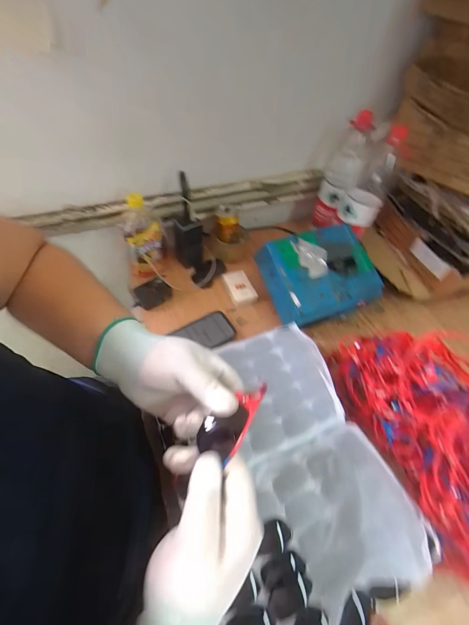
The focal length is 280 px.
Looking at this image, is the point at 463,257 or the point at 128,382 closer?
the point at 128,382

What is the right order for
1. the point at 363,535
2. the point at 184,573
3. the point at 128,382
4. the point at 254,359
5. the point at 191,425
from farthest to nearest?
the point at 254,359, the point at 363,535, the point at 128,382, the point at 191,425, the point at 184,573

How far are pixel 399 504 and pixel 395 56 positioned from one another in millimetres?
801

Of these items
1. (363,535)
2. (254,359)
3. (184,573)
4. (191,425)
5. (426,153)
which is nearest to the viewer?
(184,573)

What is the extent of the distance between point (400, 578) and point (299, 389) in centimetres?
24.7

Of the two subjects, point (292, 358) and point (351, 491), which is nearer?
point (351, 491)

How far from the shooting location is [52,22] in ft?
1.316

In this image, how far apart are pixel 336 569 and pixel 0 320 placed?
0.511 m

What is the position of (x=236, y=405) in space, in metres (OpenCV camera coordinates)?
(0.002, 0.081, 0.244)

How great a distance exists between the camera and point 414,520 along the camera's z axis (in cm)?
36.4

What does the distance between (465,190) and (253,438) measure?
0.633 meters

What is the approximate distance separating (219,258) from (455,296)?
2.059 feet

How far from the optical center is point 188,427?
245 mm

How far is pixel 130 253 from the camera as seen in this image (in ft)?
2.084

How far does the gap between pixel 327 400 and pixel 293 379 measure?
63mm

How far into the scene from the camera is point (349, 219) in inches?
26.59

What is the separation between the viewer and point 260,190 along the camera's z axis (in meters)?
0.740

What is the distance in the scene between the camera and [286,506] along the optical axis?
0.378 m

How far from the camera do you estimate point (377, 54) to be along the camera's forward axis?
0.547 metres

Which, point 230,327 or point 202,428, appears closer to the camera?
point 202,428

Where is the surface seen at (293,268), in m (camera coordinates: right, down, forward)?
(0.126, -0.095, 0.601)

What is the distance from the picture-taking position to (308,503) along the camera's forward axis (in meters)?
0.378

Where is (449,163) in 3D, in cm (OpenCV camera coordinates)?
(43.2, -29.9, 56.3)
